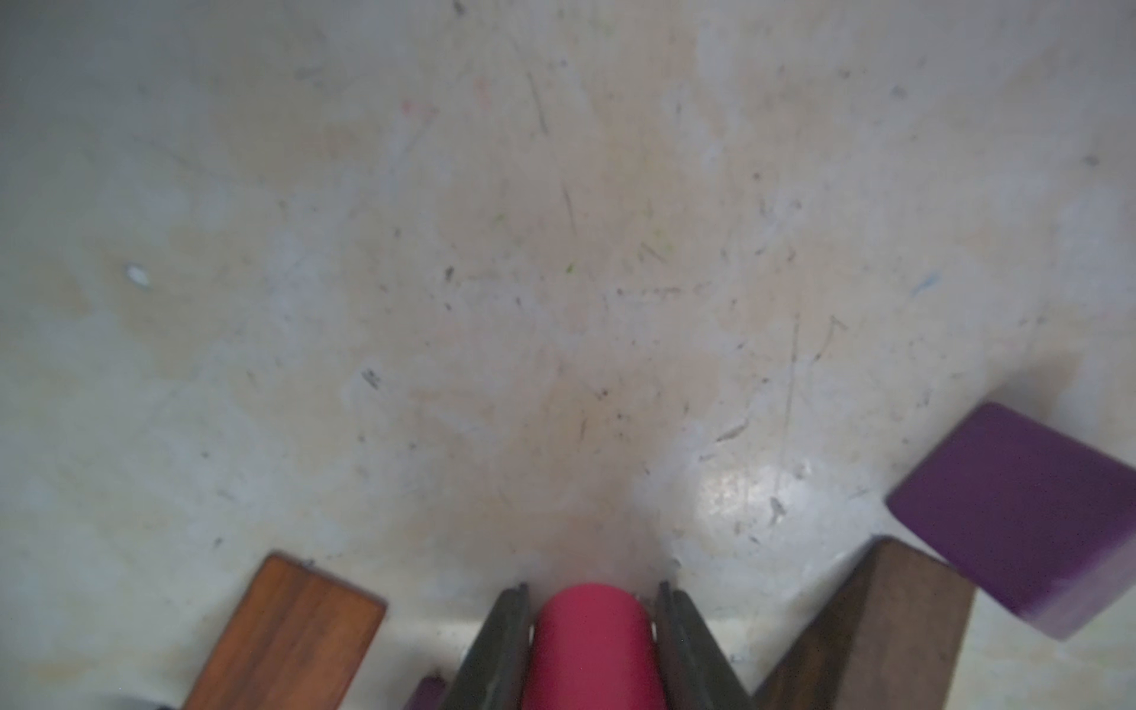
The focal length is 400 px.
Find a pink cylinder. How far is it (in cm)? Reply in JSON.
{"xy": [593, 667], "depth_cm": 7.3}
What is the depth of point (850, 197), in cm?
6.8
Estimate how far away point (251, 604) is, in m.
0.086
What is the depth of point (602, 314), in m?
0.074
